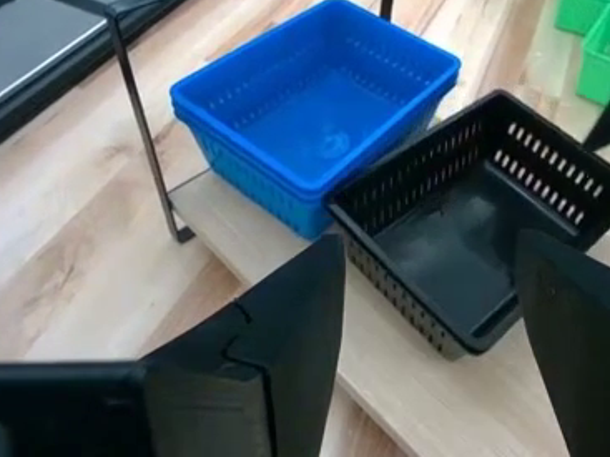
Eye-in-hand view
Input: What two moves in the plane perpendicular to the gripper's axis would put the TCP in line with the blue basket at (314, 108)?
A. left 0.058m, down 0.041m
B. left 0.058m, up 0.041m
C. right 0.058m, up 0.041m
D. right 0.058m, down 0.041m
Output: A
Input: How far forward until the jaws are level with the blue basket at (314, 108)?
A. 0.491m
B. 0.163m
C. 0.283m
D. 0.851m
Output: C
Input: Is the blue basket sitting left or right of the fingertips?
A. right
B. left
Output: B
